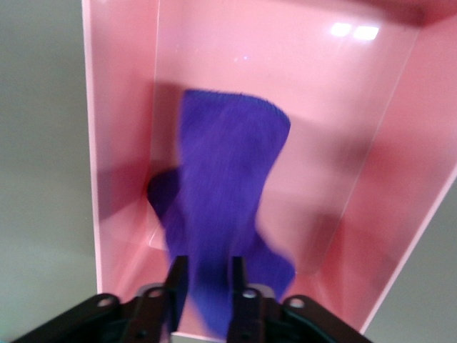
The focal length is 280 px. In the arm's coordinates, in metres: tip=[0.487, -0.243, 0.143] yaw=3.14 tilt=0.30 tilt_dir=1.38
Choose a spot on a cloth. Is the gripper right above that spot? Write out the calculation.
Cloth: pixel (228, 194)
Where the gripper would land: (212, 273)
Offset right in the image: about 0.008 m
Offset up in the image: about 0.030 m
Image right, in the arm's axes = (cos(yaw), sin(yaw)) = (cos(3.14), sin(3.14)) = (-1.000, 0.002)
Image up, in the arm's axes = (-sin(yaw), cos(yaw)) = (-0.002, -1.000)
Move = offset right * image right + offset up * image up = 0.008 * (-1.000, 0.002) + 0.030 * (-0.002, -1.000) = (-0.008, -0.030) m
Target = tip + move = (0.487, -0.243) + (-0.008, -0.030) = (0.479, -0.273) m
Distance to move = sqrt((-0.008)^2 + (-0.030)^2) = 0.031 m
Lined up (within 0.02 m)? 0.031 >= 0.02, so no
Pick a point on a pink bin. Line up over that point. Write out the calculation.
Pink bin: pixel (121, 143)
Where the gripper would land: (212, 273)
Offset right in the image: about -0.079 m
Offset up in the image: about 0.054 m
Image right, in the arm's axes = (cos(yaw), sin(yaw)) = (cos(3.14), sin(3.14)) = (-1.000, 0.002)
Image up, in the arm's axes = (-sin(yaw), cos(yaw)) = (-0.002, -1.000)
Move = offset right * image right + offset up * image up = -0.079 * (-1.000, 0.002) + 0.054 * (-0.002, -1.000) = (0.079, -0.054) m
Target = tip + move = (0.487, -0.243) + (0.079, -0.054) = (0.566, -0.297) m
Distance to move = sqrt(0.079^2 + (-0.054)^2) = 0.096 m
Lined up already (within 0.02 m)? 0.096 >= 0.02, so no
